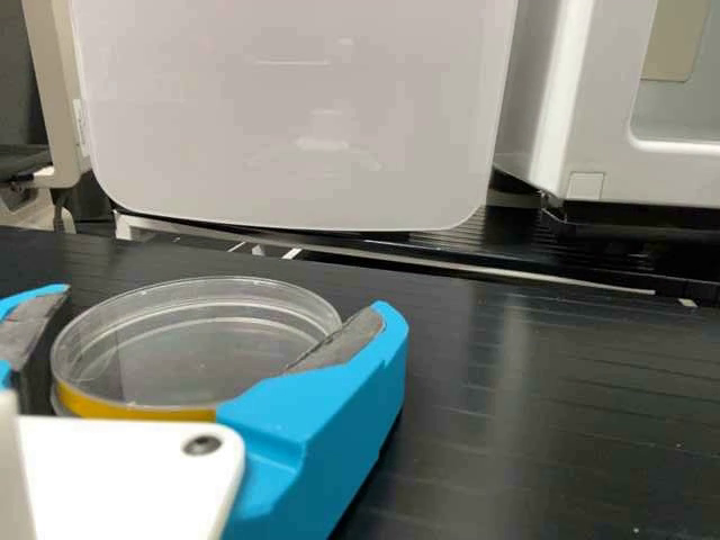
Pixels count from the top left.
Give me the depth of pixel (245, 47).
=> 0.319 m
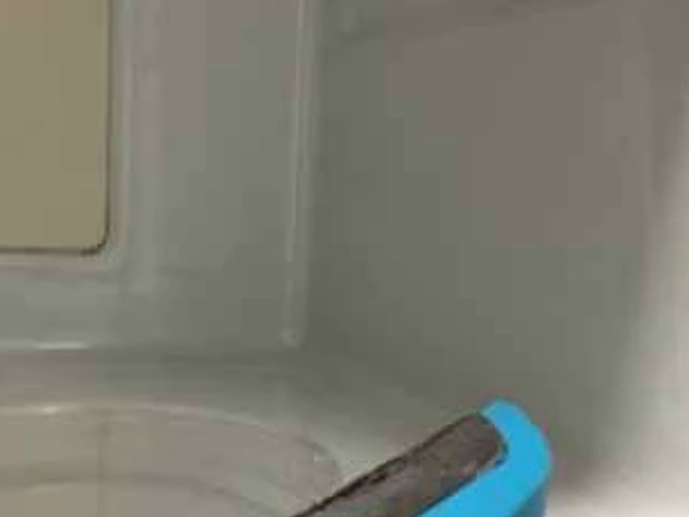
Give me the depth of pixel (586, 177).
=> 0.240 m
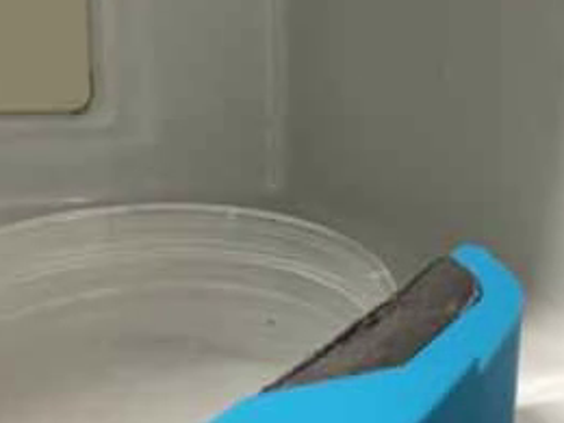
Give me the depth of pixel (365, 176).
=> 0.351 m
